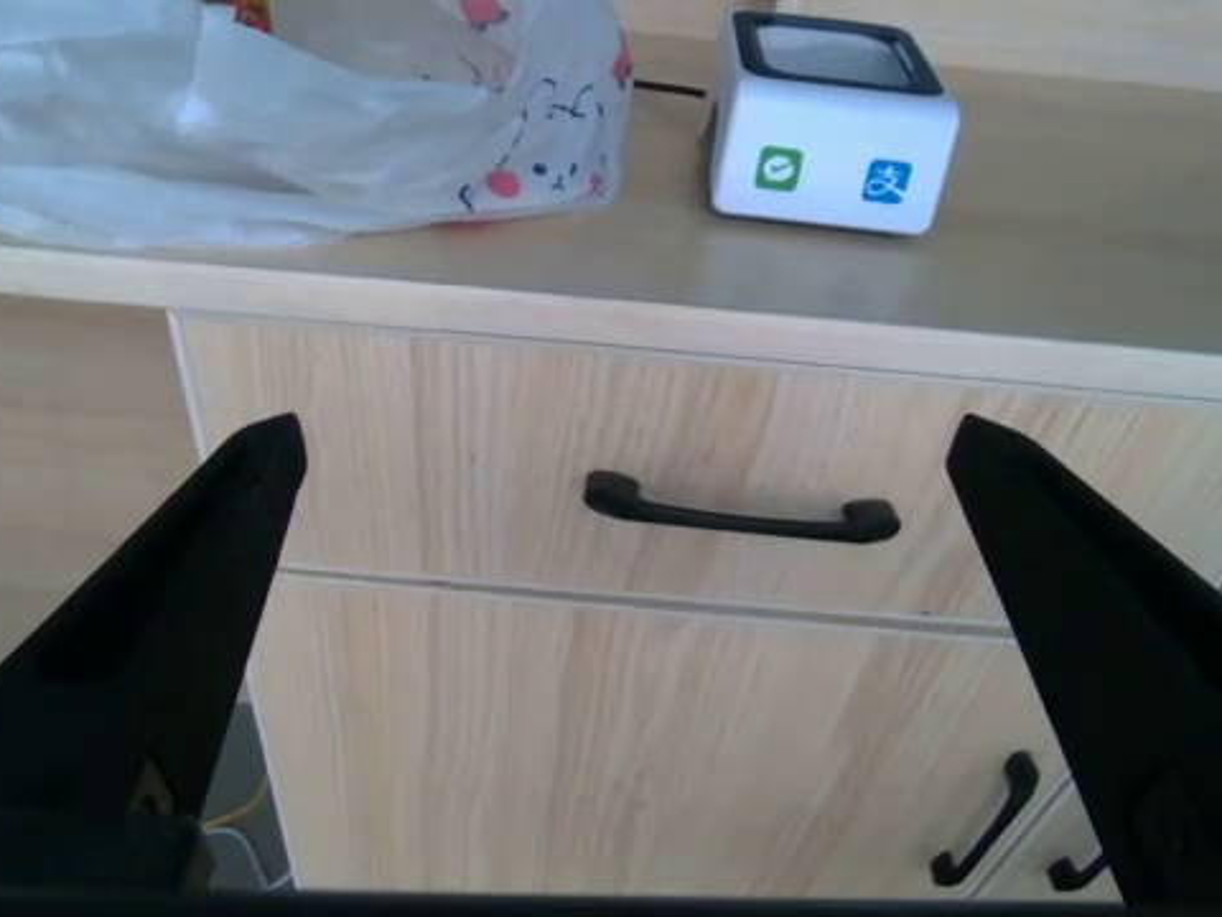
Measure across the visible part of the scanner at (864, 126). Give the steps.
Real size ≈ 9.7 cm
Endpoints: (714, 110), (955, 137)
Size in the image = √((955 − 714)² + (137 − 110)²) = 243 px
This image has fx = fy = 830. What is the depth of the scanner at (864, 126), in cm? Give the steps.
Distance from the camera = focal length × real size / size in the image = 830 × 9.7 / 243 = 33.1 cm
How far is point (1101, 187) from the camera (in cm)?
38.9
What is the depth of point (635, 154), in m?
0.371
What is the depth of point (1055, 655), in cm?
9.9
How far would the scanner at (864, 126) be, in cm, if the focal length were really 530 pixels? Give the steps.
Distance from the camera = focal length × real size / size in the image = 530 × 9.7 / 243 = 21.2 cm
